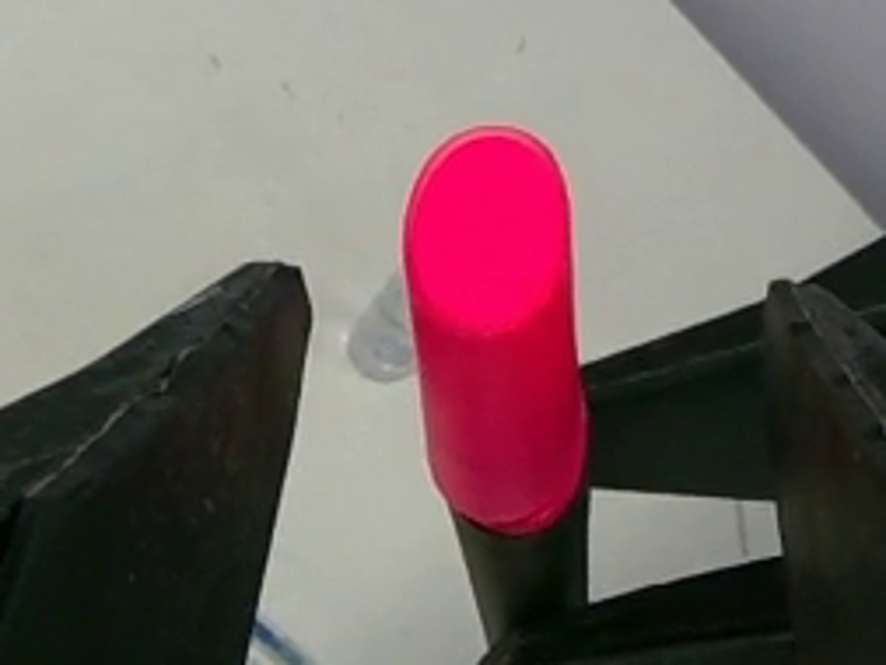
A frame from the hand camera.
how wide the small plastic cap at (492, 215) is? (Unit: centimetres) 1.4cm
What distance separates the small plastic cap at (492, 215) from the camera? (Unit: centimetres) 12.7cm
